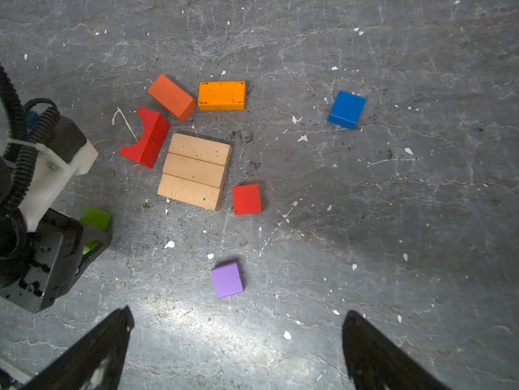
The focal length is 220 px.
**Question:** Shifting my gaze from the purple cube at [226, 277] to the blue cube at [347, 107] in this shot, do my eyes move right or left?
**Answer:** right

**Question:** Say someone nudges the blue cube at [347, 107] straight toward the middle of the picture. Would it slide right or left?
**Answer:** left

